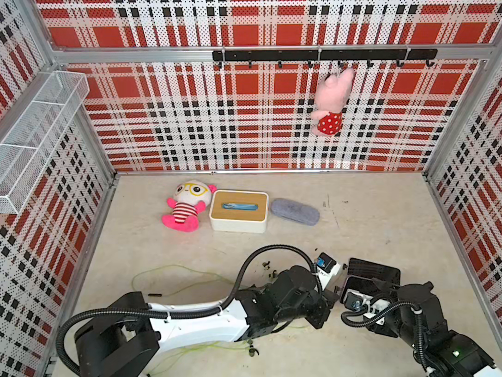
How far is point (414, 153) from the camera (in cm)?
121.9
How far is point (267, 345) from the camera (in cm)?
85.2
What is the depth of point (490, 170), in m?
0.961
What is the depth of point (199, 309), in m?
0.530
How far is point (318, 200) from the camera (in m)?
1.154
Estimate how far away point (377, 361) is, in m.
0.830
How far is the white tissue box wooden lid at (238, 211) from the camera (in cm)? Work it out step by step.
Actual size: about 18.4 cm
Edges: (209, 210), (268, 212)
Size in pixels = sqrt((268 - 209)^2 + (212 - 210)^2) = 59 px
Focal length: about 340 px
Distance = focal length * actual size / size in pixels = 340 * 18.4 / 59 = 106.0 cm
